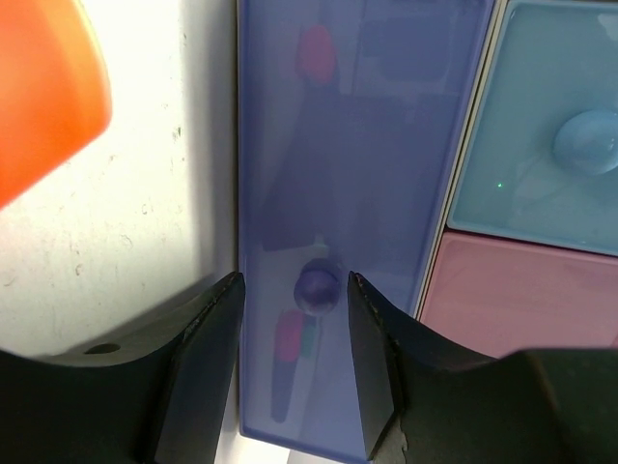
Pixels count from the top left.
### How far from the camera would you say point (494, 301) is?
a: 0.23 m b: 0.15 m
b

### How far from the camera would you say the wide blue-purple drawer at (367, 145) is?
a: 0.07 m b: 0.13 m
b

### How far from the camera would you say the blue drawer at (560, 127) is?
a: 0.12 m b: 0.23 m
a

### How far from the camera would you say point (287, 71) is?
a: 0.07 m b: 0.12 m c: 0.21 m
b

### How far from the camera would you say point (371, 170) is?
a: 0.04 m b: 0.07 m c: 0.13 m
c

